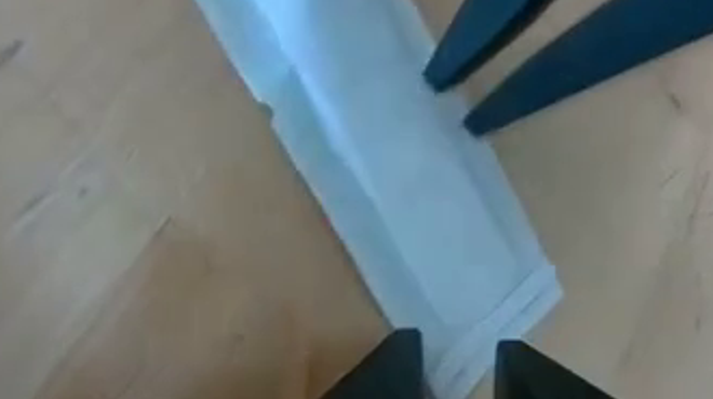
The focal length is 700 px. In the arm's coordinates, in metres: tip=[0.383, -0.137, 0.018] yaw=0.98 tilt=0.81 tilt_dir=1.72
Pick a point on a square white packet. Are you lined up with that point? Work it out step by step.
Square white packet: pixel (318, 24)
Spot straight below the gripper: (434, 367)
Offset right in the image ≈ -0.024 m
Offset up in the image ≈ 0.052 m
Image right, in the arm's axes = (cos(yaw), sin(yaw)) = (cos(0.98), sin(0.98)) = (0.557, 0.830)
Image up, in the arm's axes = (-sin(yaw), cos(yaw)) = (-0.830, 0.557)
Move = offset right * image right + offset up * image up = -0.024 * (0.557, 0.830) + 0.052 * (-0.830, 0.557) = (-0.057, 0.009) m
New position = tip + move = (0.383, -0.137) + (-0.057, 0.009) = (0.326, -0.128) m
Length of the move = sqrt((-0.057)^2 + 0.009^2) = 0.058 m
Lined up (within 0.02 m)? 0.058 >= 0.02, so no
